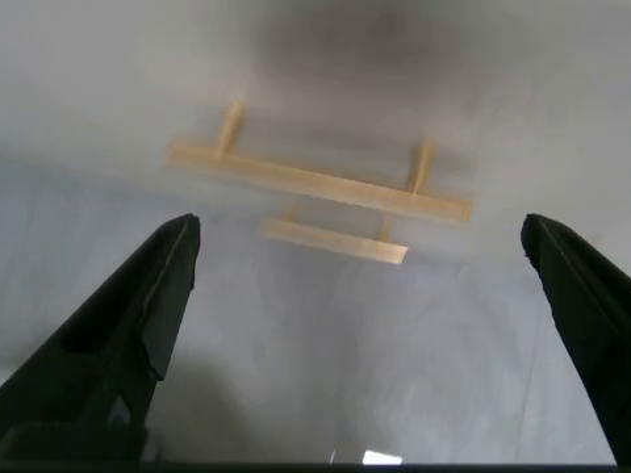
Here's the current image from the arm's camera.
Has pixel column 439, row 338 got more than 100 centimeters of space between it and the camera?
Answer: nope
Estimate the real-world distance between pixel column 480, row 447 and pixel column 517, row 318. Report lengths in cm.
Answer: 18.1 centimeters
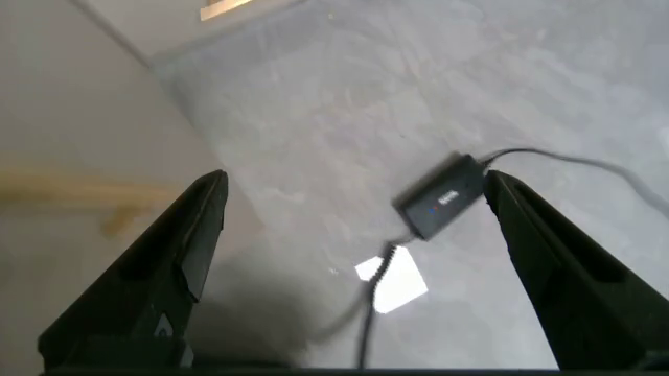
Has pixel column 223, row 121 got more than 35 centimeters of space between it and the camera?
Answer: yep
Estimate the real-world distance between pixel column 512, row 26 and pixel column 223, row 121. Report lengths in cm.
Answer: 73.5 centimeters
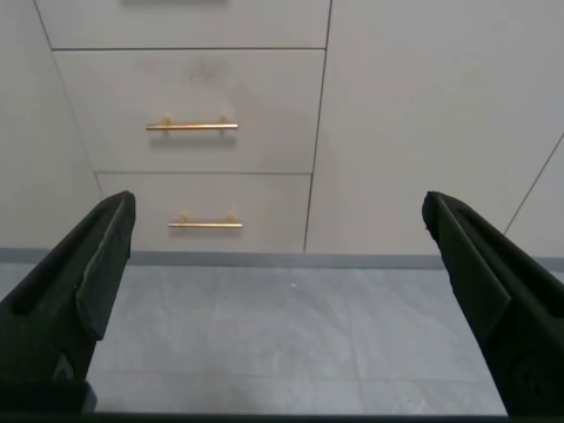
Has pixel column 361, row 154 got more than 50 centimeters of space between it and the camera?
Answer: yep
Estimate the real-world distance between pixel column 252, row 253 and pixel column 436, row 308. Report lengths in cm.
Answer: 42.2 centimeters
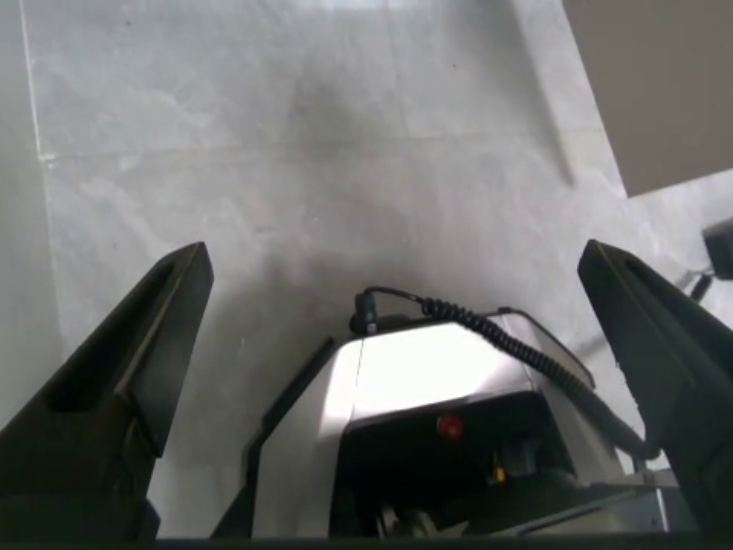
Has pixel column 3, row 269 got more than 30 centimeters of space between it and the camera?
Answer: yep
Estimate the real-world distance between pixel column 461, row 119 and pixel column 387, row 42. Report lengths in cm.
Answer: 18.5 centimeters
